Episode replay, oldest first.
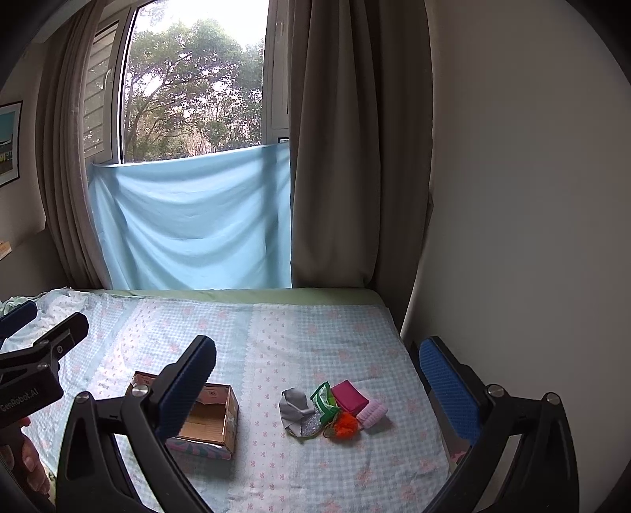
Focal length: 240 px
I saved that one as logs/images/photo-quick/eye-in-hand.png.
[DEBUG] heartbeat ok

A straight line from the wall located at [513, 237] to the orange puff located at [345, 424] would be 0.62 meters long.
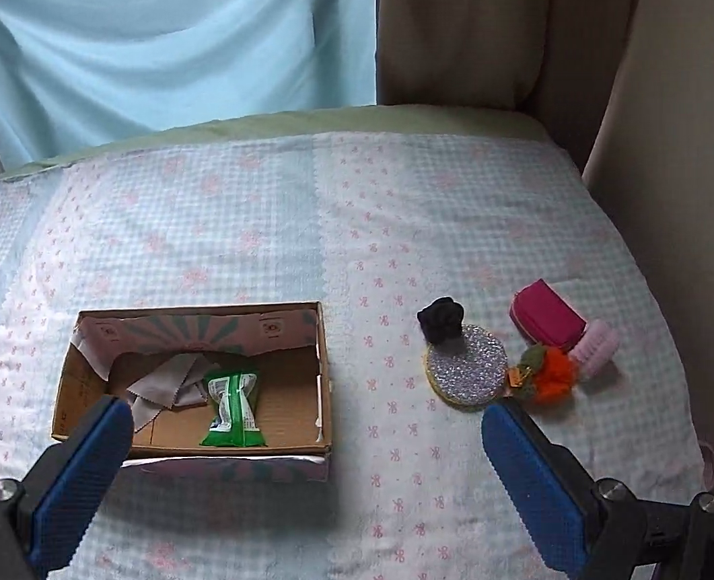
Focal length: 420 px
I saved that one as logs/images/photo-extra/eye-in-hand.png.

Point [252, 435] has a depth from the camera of 0.44 meters.
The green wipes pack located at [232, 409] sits 0.44 meters from the camera.
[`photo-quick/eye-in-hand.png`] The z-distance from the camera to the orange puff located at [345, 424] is 0.49 meters.
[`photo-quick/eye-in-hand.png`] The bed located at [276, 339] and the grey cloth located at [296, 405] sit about 0.29 meters from each other.
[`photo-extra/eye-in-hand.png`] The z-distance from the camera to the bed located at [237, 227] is 0.65 meters.
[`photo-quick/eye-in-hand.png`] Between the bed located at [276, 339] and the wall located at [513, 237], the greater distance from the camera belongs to the bed.
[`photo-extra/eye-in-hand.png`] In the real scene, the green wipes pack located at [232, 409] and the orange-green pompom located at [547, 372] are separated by 0.37 meters, point to point.
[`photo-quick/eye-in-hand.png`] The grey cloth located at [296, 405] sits 0.55 meters from the camera.
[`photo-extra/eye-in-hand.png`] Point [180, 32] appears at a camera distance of 0.82 meters.
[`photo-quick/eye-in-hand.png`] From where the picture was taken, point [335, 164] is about 0.82 meters away.
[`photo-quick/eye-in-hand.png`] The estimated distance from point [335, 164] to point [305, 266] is 0.46 meters.
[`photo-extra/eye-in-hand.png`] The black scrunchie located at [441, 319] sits 0.49 meters from the camera.
